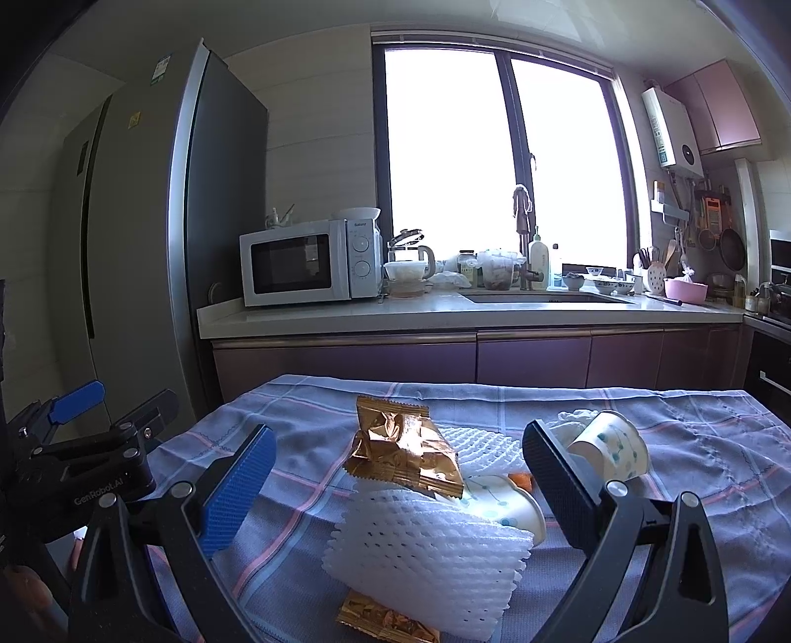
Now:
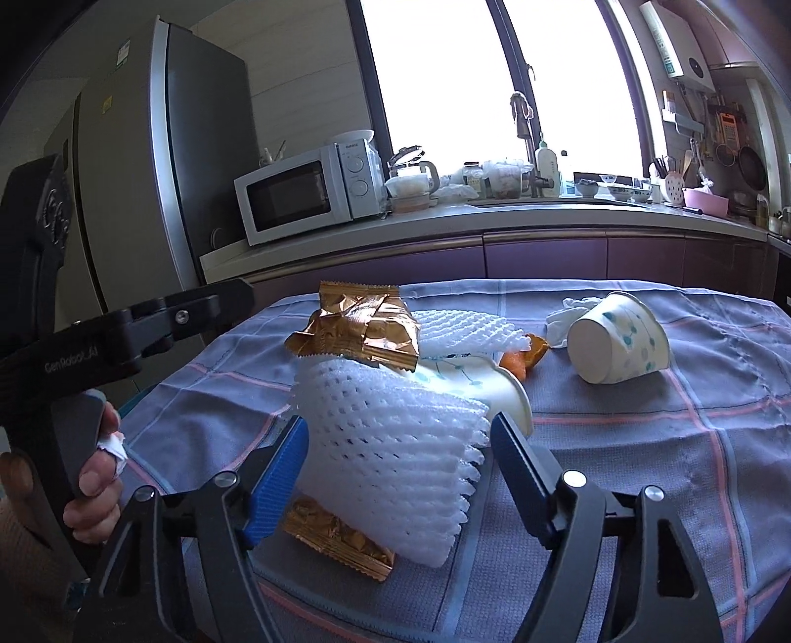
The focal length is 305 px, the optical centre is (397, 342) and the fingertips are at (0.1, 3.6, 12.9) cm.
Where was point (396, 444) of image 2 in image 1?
[463, 562]
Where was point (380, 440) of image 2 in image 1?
[449, 559]
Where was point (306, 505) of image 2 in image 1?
[361, 602]
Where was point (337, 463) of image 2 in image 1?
[402, 573]
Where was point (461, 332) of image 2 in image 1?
[486, 459]
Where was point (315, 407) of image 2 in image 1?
[380, 528]
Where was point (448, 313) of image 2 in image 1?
[467, 431]
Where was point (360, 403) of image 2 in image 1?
[432, 531]
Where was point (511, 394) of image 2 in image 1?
[530, 511]
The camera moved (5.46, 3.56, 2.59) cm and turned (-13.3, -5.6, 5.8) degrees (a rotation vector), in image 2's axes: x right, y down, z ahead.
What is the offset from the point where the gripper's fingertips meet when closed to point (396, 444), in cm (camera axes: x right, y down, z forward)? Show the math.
Match in image 1: (463, 562)
Lens distortion: too large to triangulate
Depth by eye ≈ 11.2 cm
Right of the camera ≈ -0.1 cm
Down from the camera ≈ 3.9 cm
Offset = (right, down, depth) - fingertips = (-0.1, 3.9, 11.2) - (0.1, 3.6, 12.9) = (-0.2, 0.3, -1.7) cm
Is that point where the fingertips would close? yes
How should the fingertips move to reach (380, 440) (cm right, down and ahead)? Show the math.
Match in image 1: (449, 559)
Lens distortion: too large to triangulate
Depth by eye ≈ 11.4 cm
Right of the camera ≈ -0.7 cm
Down from the camera ≈ 3.8 cm
Offset = (right, down, depth) - fingertips = (-0.7, 3.8, 11.4) - (0.1, 3.6, 12.9) = (-0.8, 0.2, -1.5) cm
Is that point where the fingertips would close? yes
